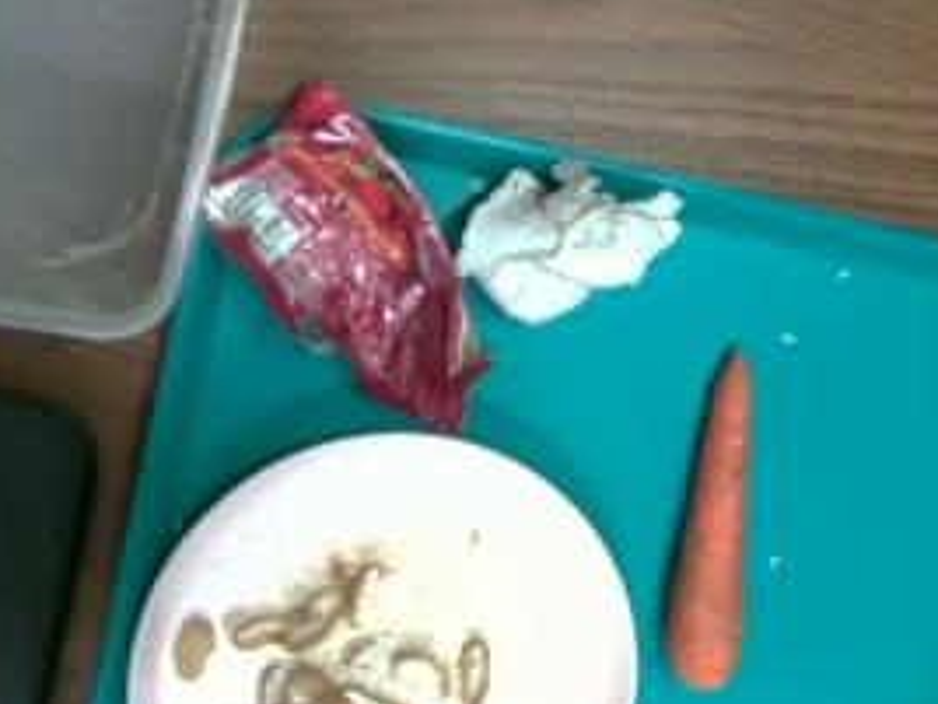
After mirroring the image top-to-bottom, is the red wrapper on the right or left side?
Options: left | right
left
If I push the red wrapper from its left side, will it move away from the centre or toward the centre of the photo?
Options: toward the centre | away from the centre
toward the centre
